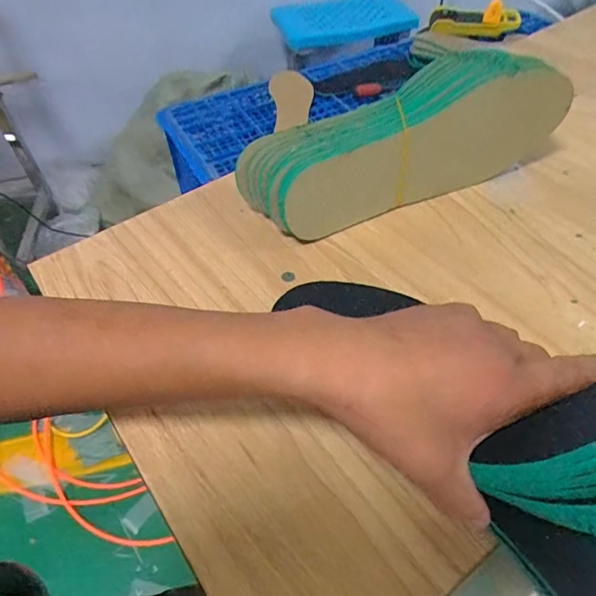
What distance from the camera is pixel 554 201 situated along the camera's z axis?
1.364ft

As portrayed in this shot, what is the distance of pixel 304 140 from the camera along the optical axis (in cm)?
37.4

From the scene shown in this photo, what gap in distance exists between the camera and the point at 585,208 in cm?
40.7

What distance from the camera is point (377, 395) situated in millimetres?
202

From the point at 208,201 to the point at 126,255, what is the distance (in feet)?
0.31

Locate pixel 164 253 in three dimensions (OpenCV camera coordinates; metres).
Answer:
(-0.116, -0.038, 0.410)

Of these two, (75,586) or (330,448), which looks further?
(75,586)

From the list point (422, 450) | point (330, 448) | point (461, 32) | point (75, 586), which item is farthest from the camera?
point (461, 32)

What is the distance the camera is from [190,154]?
107.8 cm

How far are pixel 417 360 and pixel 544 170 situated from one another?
0.33 metres

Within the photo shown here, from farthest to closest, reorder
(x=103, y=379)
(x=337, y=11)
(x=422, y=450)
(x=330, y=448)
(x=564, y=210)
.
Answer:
(x=337, y=11) > (x=564, y=210) > (x=330, y=448) > (x=103, y=379) > (x=422, y=450)

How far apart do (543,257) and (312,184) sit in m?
0.19

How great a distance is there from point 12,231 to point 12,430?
0.74m

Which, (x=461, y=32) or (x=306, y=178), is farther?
(x=461, y=32)

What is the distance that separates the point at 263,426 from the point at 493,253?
232mm

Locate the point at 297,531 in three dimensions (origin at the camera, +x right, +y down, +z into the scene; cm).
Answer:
(0.0, 12.6, 25.3)

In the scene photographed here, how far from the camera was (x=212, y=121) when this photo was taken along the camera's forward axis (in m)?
1.02

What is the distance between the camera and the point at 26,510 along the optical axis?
1076mm

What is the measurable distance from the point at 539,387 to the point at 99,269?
337mm

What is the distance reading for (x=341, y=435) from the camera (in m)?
0.28

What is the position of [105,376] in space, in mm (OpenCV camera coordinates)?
(-98, 40, 240)

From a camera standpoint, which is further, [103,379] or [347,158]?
[347,158]

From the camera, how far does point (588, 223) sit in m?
0.39
